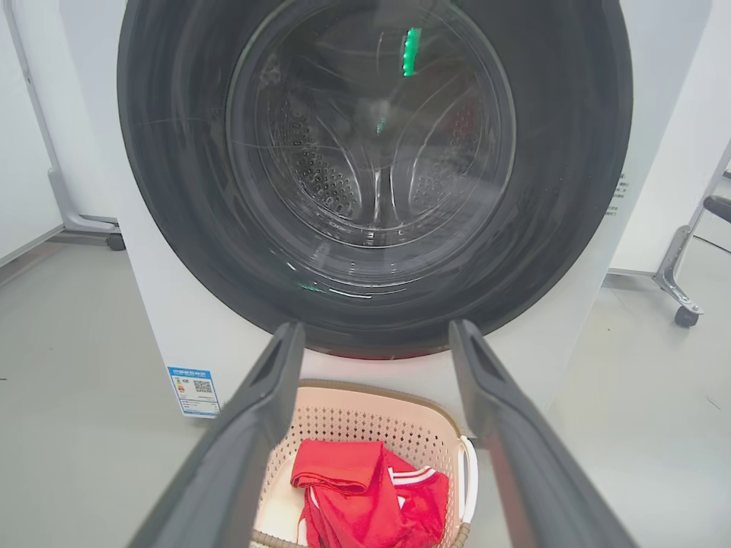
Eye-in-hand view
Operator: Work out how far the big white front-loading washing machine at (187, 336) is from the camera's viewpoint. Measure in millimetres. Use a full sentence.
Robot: The depth of the big white front-loading washing machine at (187, 336) is 504 millimetres.
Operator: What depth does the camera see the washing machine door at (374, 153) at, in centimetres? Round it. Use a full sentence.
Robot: The washing machine door at (374, 153) is at a depth of 43 centimetres.
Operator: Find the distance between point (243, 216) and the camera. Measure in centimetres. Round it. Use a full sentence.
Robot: Point (243, 216) lies at roughly 43 centimetres from the camera.
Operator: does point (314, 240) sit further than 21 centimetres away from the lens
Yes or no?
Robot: Yes.
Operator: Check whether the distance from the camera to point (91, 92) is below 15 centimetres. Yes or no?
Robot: No.
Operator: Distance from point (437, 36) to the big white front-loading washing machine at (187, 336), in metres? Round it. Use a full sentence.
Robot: The vector from the big white front-loading washing machine at (187, 336) to point (437, 36) has a length of 0.46 metres.
